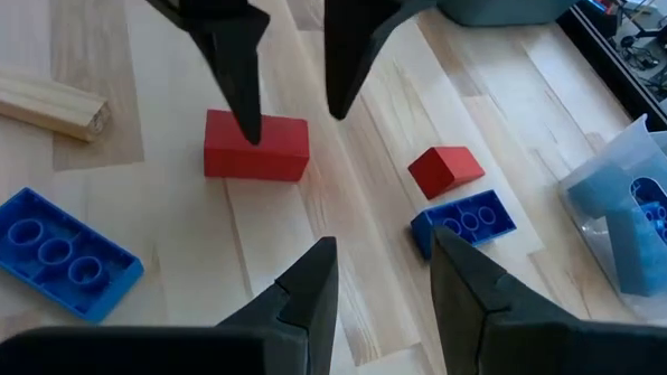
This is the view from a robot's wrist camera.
depth of the red block @ (253, 151): 20.7 cm
depth of the spot at pixel (588, 215): 28.6 cm
depth of the spot at pixel (429, 244): 23.1 cm
